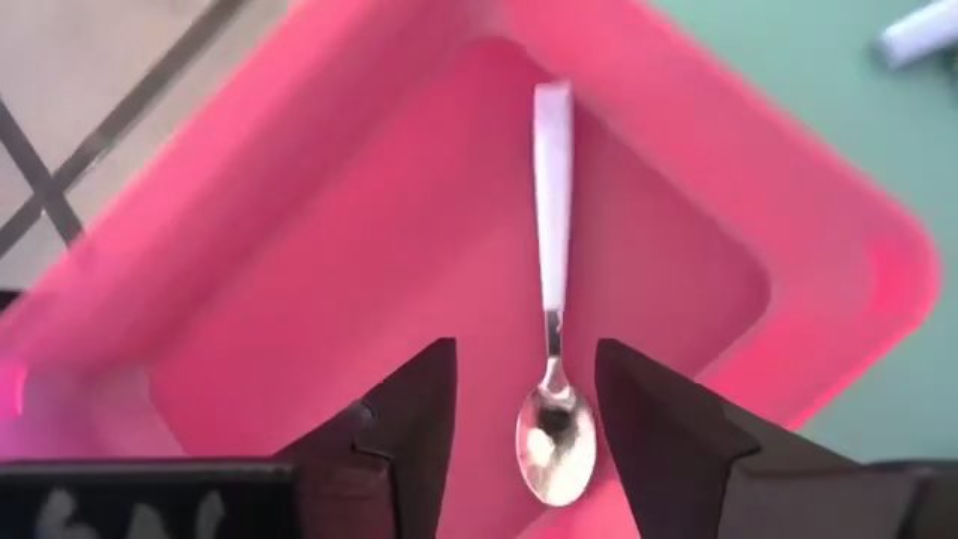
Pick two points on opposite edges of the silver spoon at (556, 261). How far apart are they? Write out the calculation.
Physical span ≈ 16.0 cm
Edge pixels: (556, 83), (556, 506)
Span in the image = 506 − 83 = 423 px
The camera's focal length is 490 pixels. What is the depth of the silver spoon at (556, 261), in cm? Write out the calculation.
Depth = focal length × physical span / span in the image = 490 × 16.0 / 423 = 18.5 cm
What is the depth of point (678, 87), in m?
0.15
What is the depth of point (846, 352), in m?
0.13
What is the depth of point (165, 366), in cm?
22.9
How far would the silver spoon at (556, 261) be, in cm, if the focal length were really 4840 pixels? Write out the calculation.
Depth = focal length × physical span / span in the image = 4840 × 16.0 / 423 = 183.1 cm
